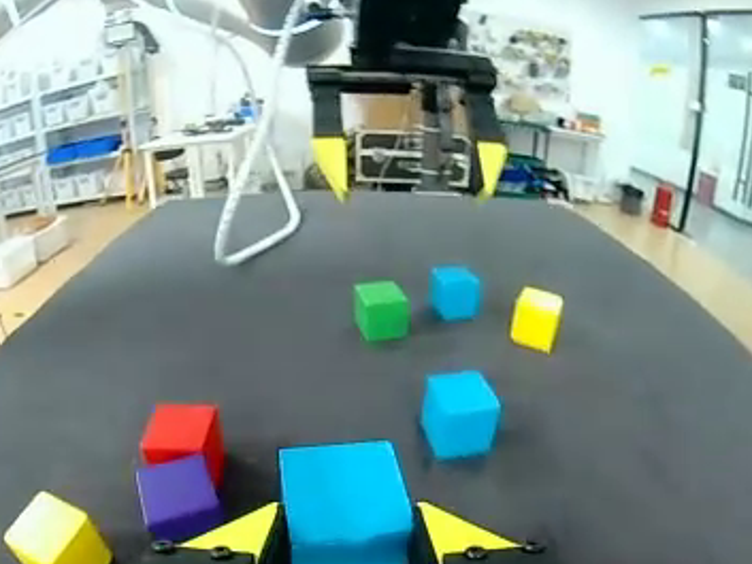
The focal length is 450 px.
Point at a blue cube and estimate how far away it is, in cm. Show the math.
Pixel: (463, 409)
Opposite edges: (455, 372), (465, 457)
Apparent size = √((465 − 455)² + (457 − 372)²) = 86 px
Real size ≈ 4.3 cm
Depth = focal length × real size / apparent size = 450 × 4.3 / 86 = 22.5 cm
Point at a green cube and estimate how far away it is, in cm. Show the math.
Pixel: (382, 303)
Opposite edges: (382, 282), (382, 339)
Apparent size = 339 − 282 = 57 px
Real size ≈ 4.1 cm
Depth = focal length × real size / apparent size = 450 × 4.1 / 57 = 32.4 cm
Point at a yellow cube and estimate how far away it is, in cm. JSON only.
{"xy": [56, 541], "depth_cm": 12.7}
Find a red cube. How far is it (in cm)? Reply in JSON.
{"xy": [184, 430], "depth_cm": 18.7}
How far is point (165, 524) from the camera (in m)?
0.15
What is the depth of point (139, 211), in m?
3.46
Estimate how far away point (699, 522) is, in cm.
17.2
